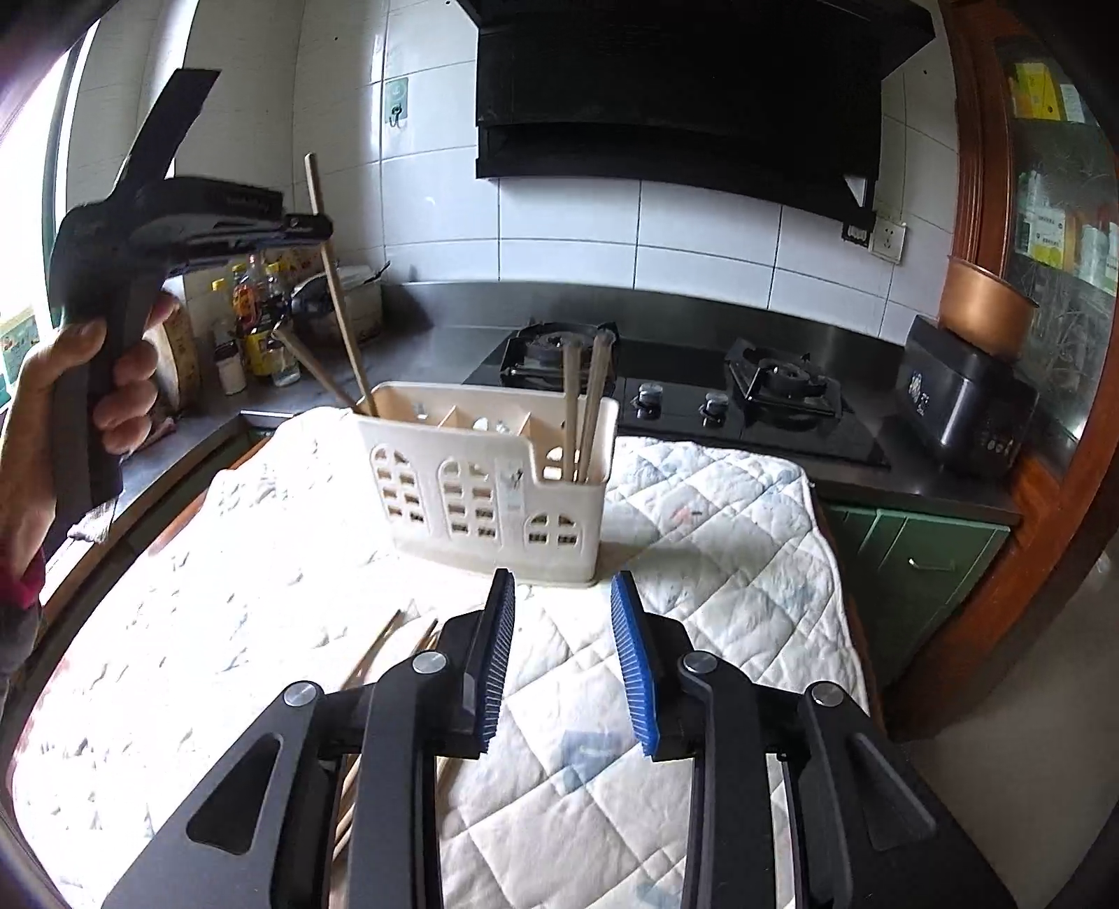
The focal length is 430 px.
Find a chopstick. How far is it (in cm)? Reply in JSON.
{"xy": [588, 433], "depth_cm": 23.3}
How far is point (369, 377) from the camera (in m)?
0.780
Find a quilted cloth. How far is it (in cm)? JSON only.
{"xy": [561, 819], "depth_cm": 19.7}
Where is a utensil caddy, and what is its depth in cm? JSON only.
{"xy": [464, 462], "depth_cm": 29.1}
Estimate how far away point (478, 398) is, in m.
0.333
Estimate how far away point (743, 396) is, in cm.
73.2
